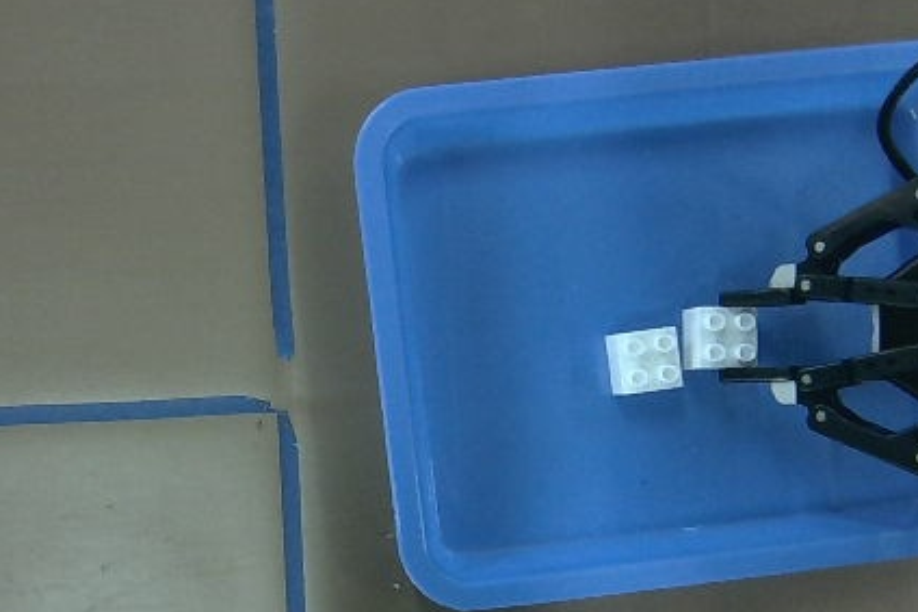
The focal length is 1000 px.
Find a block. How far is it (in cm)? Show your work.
Location: (641, 357)
Opposite edges: (608, 366), (679, 356)
Size in the image = √((679 - 608)² + (366 - 356)²) = 72 px
True size ≈ 3.6 cm
Depth = focal length · true size / size in the image = 1000 · 3.6 / 72 = 50.0 cm
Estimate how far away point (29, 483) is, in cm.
53.1
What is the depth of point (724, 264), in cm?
54.1
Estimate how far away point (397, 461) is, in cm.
50.6
